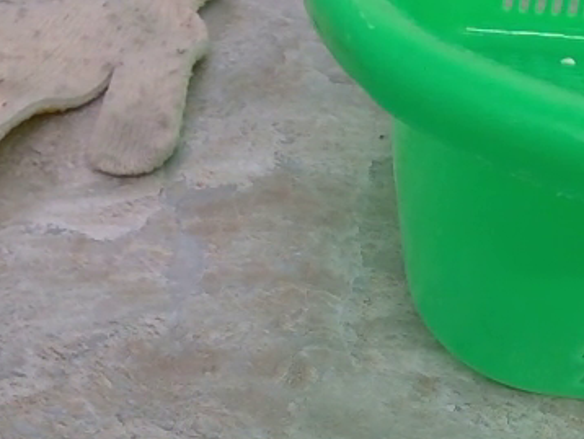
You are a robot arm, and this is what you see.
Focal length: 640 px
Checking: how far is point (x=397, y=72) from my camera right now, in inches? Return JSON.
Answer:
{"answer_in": 3.6}
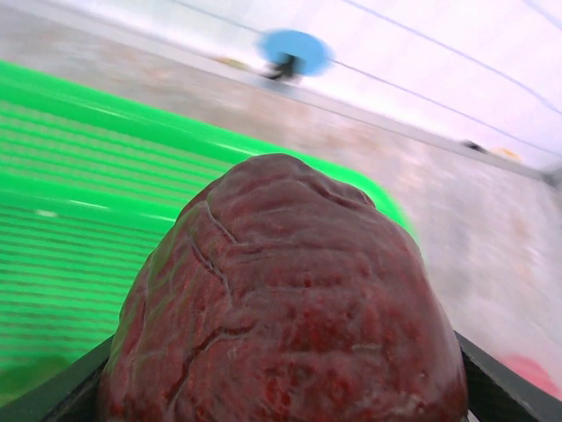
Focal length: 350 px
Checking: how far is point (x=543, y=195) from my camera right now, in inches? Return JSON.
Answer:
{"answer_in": 25.1}
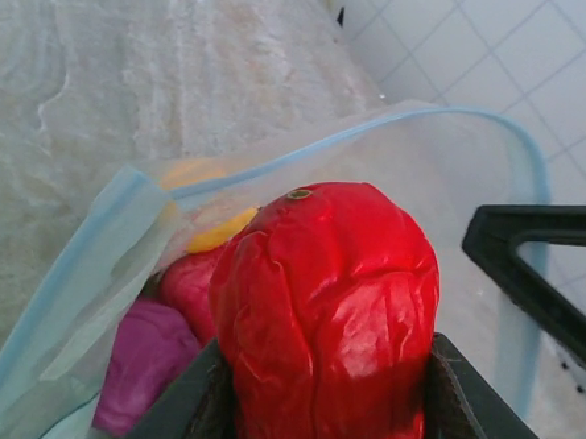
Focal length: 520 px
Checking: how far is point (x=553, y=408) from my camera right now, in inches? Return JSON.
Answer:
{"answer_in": 20.4}
